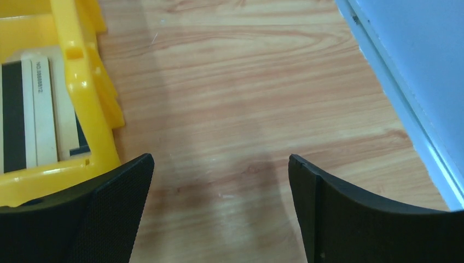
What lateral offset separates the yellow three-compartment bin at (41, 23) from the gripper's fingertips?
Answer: Left 14.9 cm
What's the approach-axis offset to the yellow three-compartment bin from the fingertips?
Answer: Approx. 10.9 cm
